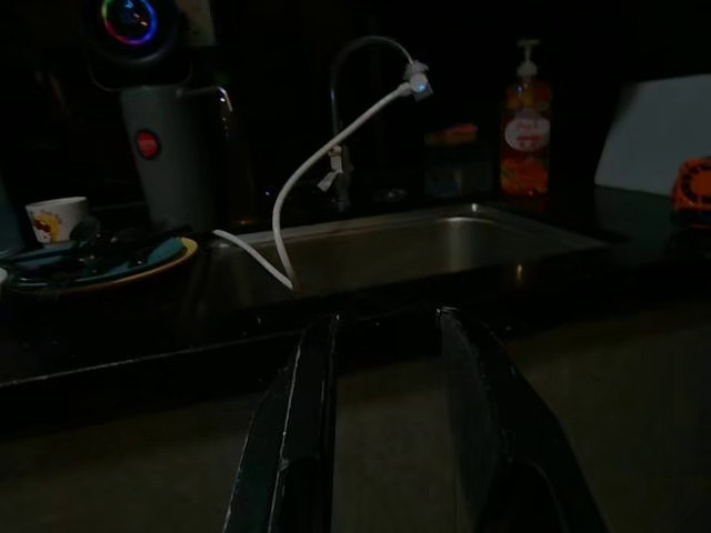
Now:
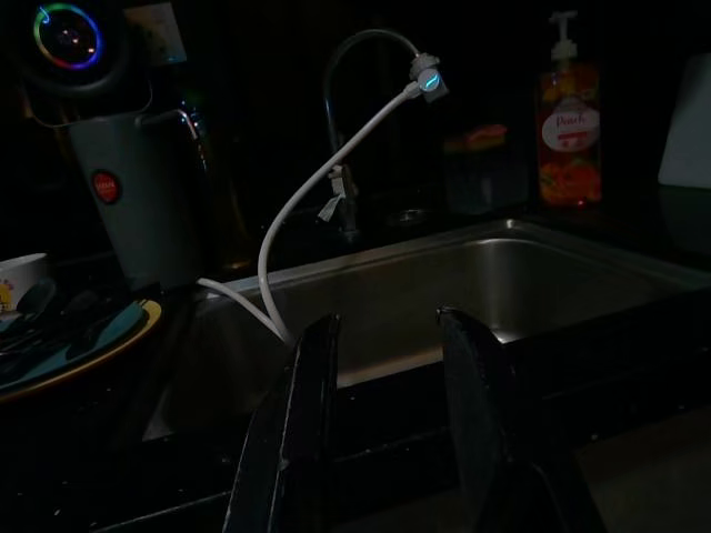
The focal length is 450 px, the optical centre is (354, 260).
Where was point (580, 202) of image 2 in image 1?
[530, 193]
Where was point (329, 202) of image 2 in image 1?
[327, 176]
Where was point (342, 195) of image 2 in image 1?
[339, 171]
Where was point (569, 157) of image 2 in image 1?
[524, 155]
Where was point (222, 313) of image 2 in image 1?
[233, 259]
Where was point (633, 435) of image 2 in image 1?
[538, 337]
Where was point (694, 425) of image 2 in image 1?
[579, 335]
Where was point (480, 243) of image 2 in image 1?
[449, 220]
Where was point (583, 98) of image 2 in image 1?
[538, 109]
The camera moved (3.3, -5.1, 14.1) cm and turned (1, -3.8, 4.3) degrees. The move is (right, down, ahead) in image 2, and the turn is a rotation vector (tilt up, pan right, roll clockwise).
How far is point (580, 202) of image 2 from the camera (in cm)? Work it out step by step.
In image 1: (530, 193)
Lens distortion: small
With the camera's turn undone = (530, 193) rotated by (-1, 3.8, -4.3) degrees = (559, 185)
Disparity in x = 559 - 580 = -21 px
Pixels from centre = 559 - 354 = 205 px
Depth = (focal length * move right - pixels from centre * move ahead) / disparity = (450 * 3.3 - 205 * 14.1) / (-21) = (1485 - 2890.5) / (-21) = -1405.5 / (-21) = 66.9 cm
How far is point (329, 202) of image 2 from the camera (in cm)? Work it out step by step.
In image 1: (327, 176)
Lens distortion: small
With the camera's turn undone = (327, 176) rotated by (-1, 3.8, -4.3) degrees = (351, 185)
Disparity in x = 351 - 329 = 22 px
Pixels from centre = 351 - 354 = -3 px
Depth = (focal length * move right - pixels from centre * move ahead) / disparity = (450 * 3.3 - (-3) * 14.1) / 22 = (1485 - (-42.3)) / 22 = 1527.3 / 22 = 69.4 cm
